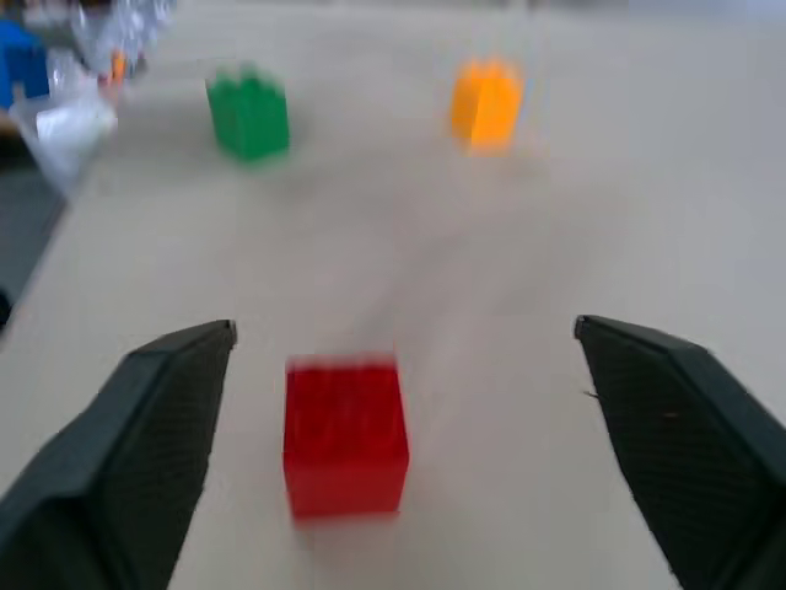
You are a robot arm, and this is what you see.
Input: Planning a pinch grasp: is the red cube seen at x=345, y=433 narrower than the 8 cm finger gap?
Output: Yep
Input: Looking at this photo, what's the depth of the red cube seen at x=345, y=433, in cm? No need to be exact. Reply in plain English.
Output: That's 12 cm.
